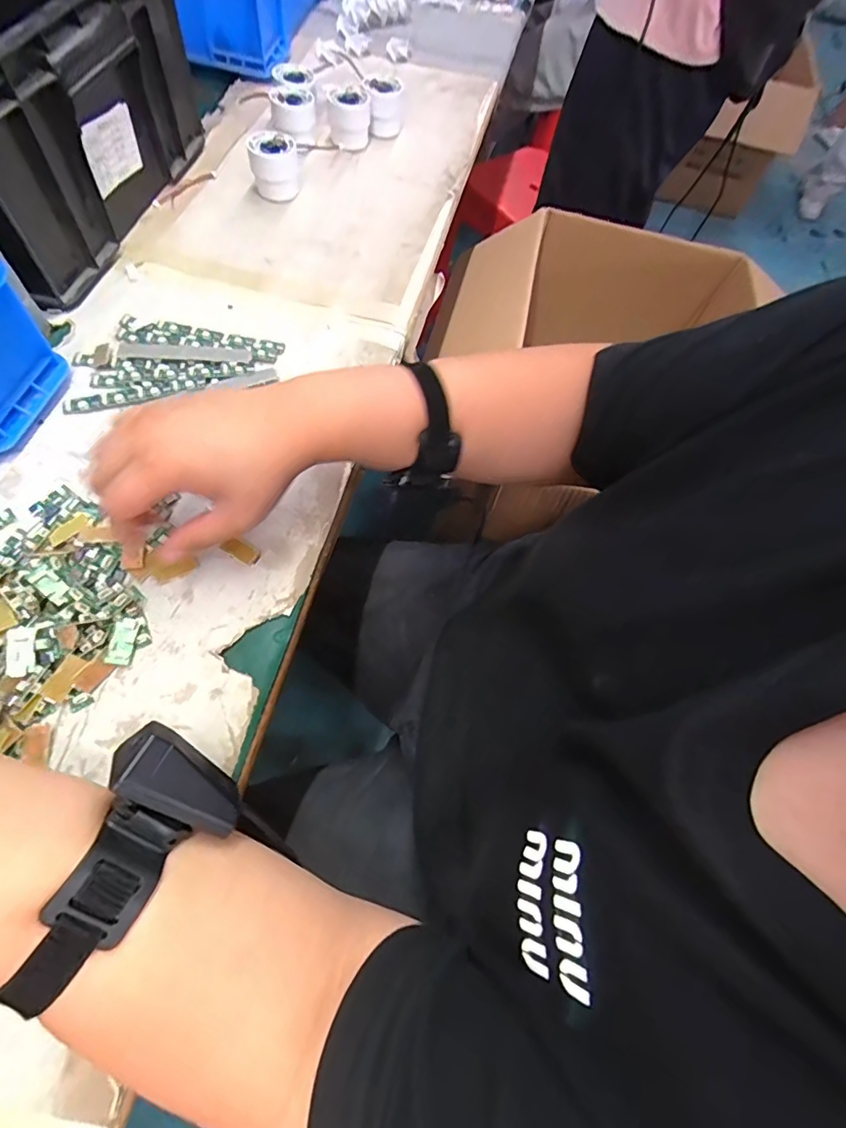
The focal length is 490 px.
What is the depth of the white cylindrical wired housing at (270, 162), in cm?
58.0
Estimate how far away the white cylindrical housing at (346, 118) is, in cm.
65.5
